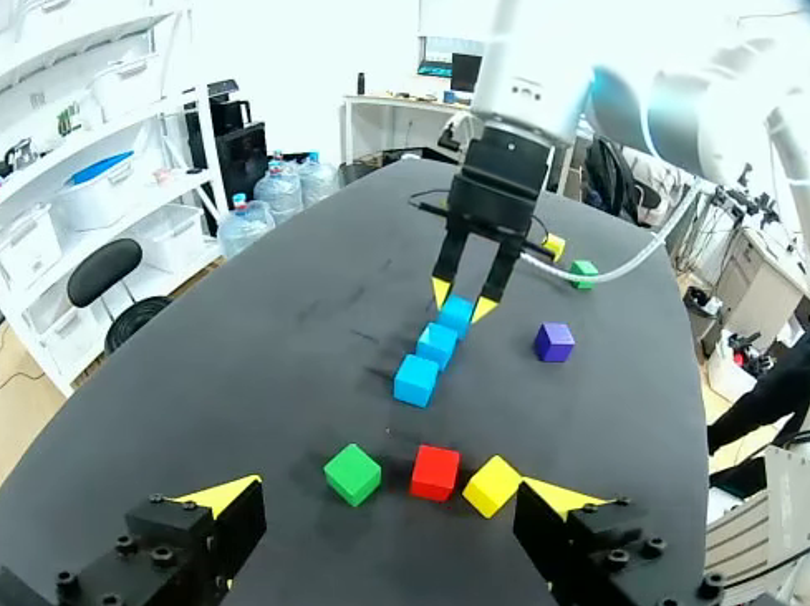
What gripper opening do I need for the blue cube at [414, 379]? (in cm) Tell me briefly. Roughly 3.3 centimeters.
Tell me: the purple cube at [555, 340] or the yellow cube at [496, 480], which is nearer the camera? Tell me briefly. Should be the yellow cube.
